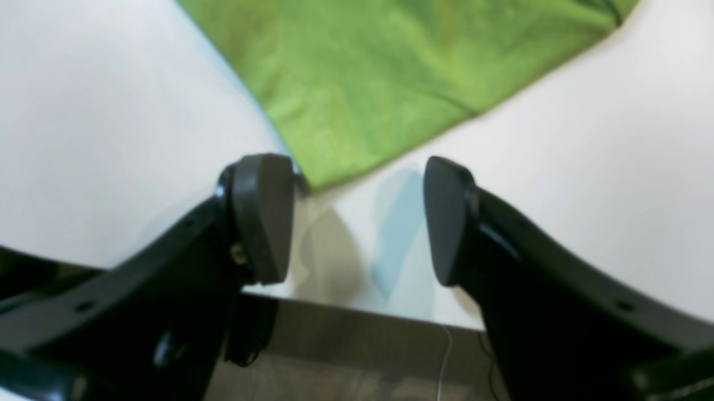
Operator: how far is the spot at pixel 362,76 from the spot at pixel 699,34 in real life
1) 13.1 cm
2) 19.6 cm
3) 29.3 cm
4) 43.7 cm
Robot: 1)
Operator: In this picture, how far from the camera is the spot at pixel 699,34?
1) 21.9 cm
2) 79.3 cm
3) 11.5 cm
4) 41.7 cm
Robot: 3)
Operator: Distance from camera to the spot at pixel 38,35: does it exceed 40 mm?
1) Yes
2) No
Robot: 1)
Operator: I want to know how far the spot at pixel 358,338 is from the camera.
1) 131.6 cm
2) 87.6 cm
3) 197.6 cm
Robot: 2)
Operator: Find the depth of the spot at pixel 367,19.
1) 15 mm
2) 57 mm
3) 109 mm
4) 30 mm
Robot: 3)
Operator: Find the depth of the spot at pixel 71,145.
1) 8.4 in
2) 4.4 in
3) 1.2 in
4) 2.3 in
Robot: 2)
